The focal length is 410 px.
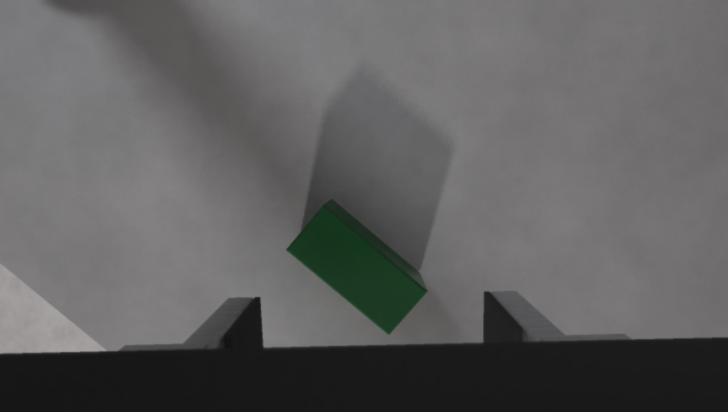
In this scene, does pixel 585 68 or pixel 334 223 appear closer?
pixel 334 223

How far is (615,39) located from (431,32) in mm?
103

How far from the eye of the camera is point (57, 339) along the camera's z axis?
125.7 centimetres

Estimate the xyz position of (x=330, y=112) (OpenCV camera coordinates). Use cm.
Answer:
(-2.0, -5.4, 23.4)

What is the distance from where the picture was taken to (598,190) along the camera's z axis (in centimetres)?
23.4

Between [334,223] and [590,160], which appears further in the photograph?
[590,160]

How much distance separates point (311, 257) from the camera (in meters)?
0.203

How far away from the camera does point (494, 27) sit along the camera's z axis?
0.228 meters

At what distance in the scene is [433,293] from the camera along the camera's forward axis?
24.3 cm

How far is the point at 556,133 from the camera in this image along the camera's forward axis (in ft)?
0.762

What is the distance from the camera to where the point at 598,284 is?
0.786 ft

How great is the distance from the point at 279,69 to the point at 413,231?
12.2cm

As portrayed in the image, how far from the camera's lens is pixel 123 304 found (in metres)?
0.248

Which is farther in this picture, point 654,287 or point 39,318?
point 39,318

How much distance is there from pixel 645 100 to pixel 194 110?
0.844ft

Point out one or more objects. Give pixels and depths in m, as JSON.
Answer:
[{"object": "block", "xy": [359, 266], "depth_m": 0.203}]

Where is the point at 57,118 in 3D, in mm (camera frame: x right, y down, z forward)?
(-180, -51, 239)

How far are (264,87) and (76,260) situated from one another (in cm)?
15.6
